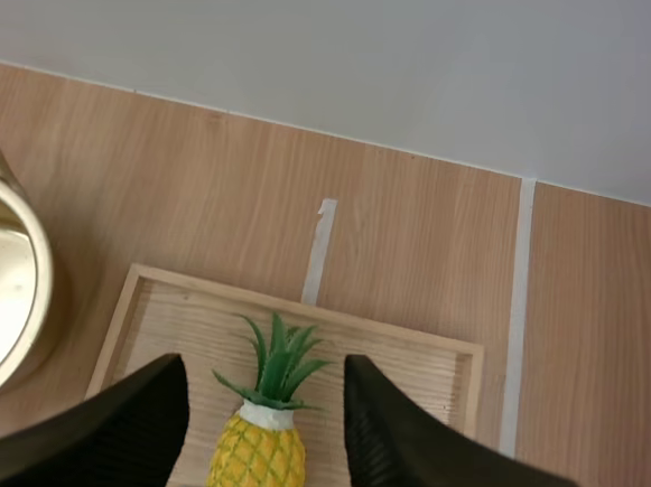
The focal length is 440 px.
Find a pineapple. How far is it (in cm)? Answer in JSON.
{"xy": [258, 461], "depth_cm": 24.6}
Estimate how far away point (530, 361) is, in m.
0.333
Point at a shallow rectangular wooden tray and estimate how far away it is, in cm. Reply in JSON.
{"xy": [168, 311], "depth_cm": 32.0}
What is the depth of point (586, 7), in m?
0.198
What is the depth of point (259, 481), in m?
0.243
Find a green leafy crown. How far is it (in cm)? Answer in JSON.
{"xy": [282, 370], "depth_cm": 25.9}
